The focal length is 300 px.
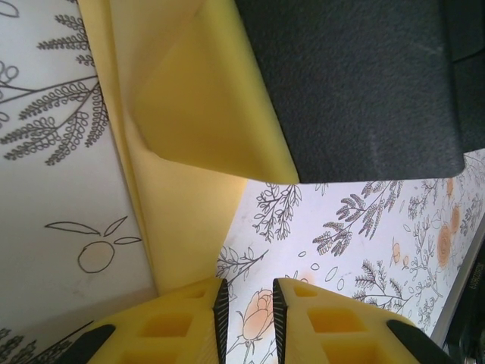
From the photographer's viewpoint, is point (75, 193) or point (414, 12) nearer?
point (414, 12)

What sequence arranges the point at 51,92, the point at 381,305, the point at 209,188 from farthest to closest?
the point at 381,305 → the point at 209,188 → the point at 51,92

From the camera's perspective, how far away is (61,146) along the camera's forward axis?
6.9cm

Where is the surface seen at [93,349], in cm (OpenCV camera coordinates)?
(-2.9, 3.2, 5.6)

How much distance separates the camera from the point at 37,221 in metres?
0.066

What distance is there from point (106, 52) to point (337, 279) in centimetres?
13.7

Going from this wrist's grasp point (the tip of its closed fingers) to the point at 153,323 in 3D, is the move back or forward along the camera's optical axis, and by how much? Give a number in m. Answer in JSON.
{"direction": "back", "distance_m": 0.023}

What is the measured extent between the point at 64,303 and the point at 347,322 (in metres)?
0.068

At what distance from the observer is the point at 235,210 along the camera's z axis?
4.02 inches

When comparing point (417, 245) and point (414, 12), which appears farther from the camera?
point (417, 245)

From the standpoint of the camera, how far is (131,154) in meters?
0.078

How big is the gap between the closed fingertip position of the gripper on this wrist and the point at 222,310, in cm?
1.5

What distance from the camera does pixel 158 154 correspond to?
0.078m

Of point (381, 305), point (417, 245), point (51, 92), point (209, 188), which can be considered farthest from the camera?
point (417, 245)

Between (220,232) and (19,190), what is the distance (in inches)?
2.18

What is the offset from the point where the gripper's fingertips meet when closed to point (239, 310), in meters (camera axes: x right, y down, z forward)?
(-0.004, 0.011, 0.012)

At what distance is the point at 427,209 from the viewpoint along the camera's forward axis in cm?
23.6

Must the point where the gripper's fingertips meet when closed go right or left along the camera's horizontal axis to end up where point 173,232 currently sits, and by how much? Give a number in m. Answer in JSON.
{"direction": "left", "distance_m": 0.023}

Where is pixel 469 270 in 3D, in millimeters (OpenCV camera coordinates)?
(255, 100, 332)

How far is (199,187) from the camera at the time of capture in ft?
0.299

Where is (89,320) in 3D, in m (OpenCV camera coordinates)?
(-0.039, 0.034, 0.073)

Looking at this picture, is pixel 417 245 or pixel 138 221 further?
pixel 417 245

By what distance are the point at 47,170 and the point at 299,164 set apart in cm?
5.6

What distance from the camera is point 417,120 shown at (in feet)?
0.164

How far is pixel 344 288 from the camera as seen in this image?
0.152 meters

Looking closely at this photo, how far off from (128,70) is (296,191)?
0.080 meters

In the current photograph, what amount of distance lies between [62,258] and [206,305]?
0.119ft
